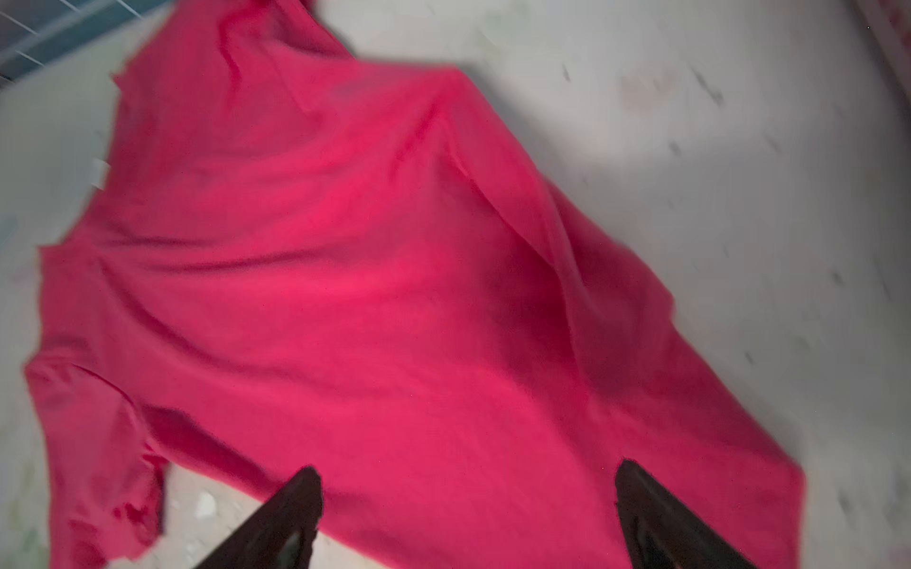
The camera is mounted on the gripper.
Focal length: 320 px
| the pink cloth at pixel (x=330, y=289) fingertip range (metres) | 0.170 |
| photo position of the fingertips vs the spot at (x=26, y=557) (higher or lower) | higher |
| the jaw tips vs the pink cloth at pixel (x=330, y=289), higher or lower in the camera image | lower |
